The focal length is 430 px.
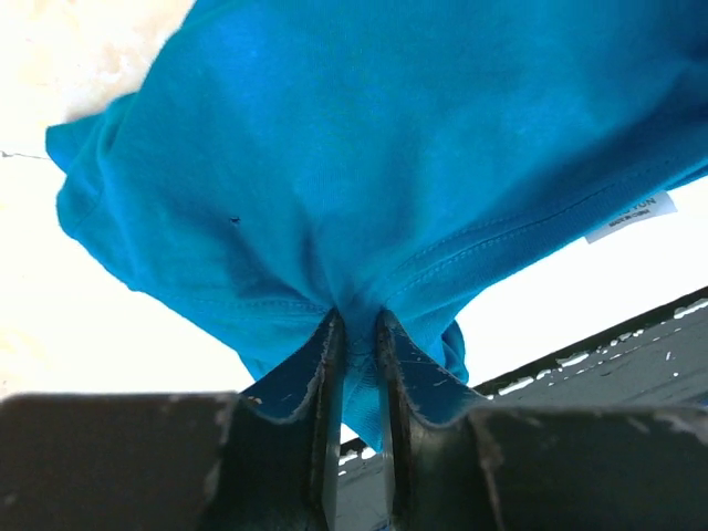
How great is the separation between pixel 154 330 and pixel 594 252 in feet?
0.737

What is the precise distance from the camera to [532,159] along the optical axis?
0.138 meters

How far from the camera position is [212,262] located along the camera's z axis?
0.146 metres

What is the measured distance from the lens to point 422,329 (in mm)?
156

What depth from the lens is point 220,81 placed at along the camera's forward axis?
0.131 metres

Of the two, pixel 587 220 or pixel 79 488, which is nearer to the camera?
pixel 79 488

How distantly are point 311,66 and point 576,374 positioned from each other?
0.680 ft

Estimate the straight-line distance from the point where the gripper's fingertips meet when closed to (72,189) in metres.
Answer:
0.116

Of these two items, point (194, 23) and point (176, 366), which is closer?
point (194, 23)

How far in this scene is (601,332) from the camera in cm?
22.8

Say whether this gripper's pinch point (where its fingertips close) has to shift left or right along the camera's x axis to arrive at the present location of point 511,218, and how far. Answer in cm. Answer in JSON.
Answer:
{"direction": "right", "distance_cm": 5.0}

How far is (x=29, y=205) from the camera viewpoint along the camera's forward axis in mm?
196

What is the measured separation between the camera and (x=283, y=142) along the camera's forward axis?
137mm

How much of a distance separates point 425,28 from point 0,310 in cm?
23.7

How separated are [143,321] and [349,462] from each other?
0.140 meters

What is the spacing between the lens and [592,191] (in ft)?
0.458

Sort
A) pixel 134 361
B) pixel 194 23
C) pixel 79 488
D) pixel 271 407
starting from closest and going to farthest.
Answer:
1. pixel 79 488
2. pixel 271 407
3. pixel 194 23
4. pixel 134 361

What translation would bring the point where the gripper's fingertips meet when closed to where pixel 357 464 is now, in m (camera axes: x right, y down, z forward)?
(-0.002, 0.097, 0.104)

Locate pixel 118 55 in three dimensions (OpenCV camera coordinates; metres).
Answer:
(-0.099, -0.086, 0.175)

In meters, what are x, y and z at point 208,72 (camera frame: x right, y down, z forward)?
(-0.046, -0.059, 0.130)

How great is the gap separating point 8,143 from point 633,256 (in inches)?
11.59

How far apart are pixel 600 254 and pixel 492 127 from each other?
11.5 cm

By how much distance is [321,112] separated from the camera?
5.30 inches

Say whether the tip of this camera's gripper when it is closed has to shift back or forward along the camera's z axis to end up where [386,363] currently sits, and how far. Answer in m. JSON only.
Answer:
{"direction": "back", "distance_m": 0.047}

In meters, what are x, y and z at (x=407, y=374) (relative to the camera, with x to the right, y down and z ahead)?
(0.010, 0.023, 0.090)

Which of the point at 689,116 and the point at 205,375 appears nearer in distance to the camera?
the point at 689,116

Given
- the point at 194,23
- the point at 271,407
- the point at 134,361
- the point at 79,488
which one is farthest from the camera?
the point at 134,361
